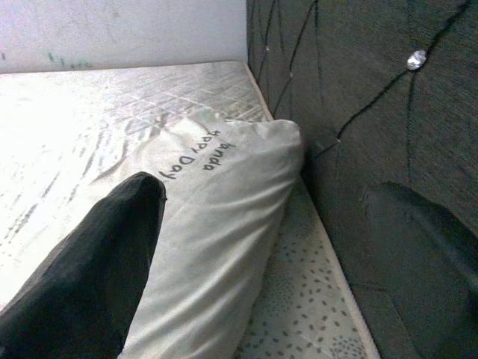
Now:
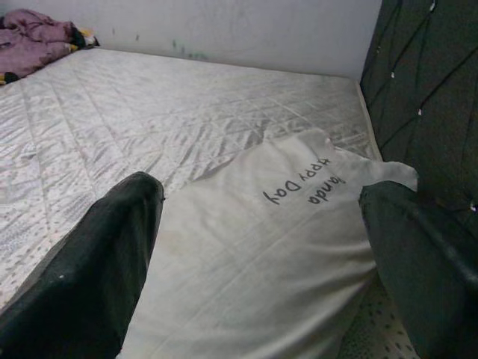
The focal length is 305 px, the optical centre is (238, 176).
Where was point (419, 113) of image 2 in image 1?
[291, 75]
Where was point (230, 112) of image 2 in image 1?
[127, 114]
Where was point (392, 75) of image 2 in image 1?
[267, 48]
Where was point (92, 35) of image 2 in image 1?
out of view
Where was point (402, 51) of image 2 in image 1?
[268, 25]
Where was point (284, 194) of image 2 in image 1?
[179, 168]
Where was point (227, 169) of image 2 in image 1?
[123, 163]
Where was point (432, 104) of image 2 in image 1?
[296, 64]
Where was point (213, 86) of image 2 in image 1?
[105, 92]
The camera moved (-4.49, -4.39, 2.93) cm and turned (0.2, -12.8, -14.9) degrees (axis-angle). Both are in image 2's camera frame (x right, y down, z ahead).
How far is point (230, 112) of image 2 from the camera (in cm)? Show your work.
In image 1: (127, 114)
Lens distortion: small
Without the rotation = (127, 114) rotated by (-0.2, 12.8, 14.9) degrees = (217, 101)
Parallax in x = 217 − 230 = -13 px
Pixels from centre = 217 − 238 = -21 px
Depth = (focal length × move right − pixels from centre × move ahead) ÷ parallax = (305 × (-4.49) − (-21) × 2.93) ÷ (-13) = (-1369.45 − (-61.53)) ÷ (-13) = -1307.92 ÷ (-13) = 100.6 cm
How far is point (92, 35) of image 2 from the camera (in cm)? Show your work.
In image 1: out of view, so can't triangulate
Depth ≈ 148.4 cm
